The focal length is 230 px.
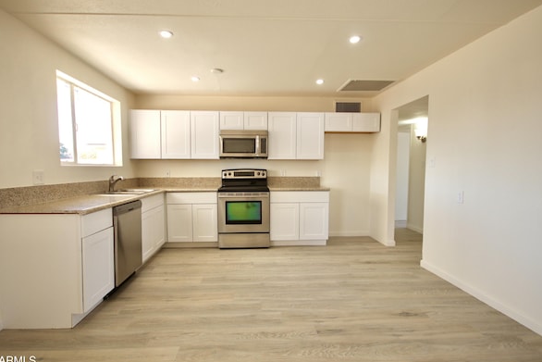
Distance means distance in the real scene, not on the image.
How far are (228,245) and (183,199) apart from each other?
1.06m

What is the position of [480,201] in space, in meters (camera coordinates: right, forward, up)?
(2.07, 2.36, -0.20)

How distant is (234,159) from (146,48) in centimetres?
218

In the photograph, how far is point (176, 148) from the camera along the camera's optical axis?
396cm

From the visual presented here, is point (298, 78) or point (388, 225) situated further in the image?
point (388, 225)

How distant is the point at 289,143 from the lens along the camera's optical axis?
13.4 ft

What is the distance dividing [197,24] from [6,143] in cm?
186

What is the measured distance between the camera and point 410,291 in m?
2.53

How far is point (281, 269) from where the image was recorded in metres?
3.03

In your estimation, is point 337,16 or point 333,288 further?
point 333,288

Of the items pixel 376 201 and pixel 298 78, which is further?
pixel 376 201

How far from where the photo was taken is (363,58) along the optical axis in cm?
275

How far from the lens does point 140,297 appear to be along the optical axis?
7.67ft

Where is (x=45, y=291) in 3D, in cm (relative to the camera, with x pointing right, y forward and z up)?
(-183, 184, -89)

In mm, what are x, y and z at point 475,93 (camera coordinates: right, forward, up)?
(2078, 2417, 894)

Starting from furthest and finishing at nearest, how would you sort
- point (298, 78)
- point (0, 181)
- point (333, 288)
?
point (298, 78), point (333, 288), point (0, 181)

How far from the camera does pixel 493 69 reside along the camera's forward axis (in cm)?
224

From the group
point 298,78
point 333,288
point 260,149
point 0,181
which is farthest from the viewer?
point 260,149

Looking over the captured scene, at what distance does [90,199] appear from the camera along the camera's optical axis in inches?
97.0

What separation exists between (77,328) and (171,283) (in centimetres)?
89

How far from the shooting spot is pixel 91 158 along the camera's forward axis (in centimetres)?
309

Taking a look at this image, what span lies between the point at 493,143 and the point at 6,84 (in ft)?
14.1

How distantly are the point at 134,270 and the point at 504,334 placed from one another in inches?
140
